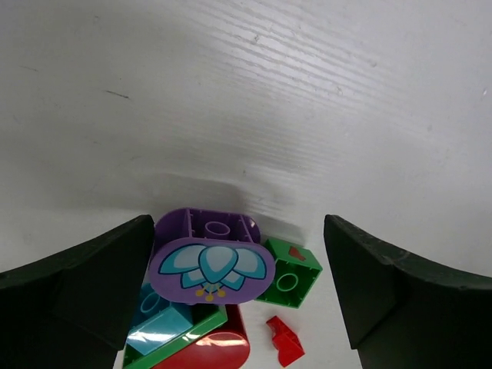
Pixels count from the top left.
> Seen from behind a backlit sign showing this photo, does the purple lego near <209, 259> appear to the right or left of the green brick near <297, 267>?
Right
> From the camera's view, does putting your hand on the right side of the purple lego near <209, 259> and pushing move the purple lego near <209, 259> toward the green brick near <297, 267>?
No
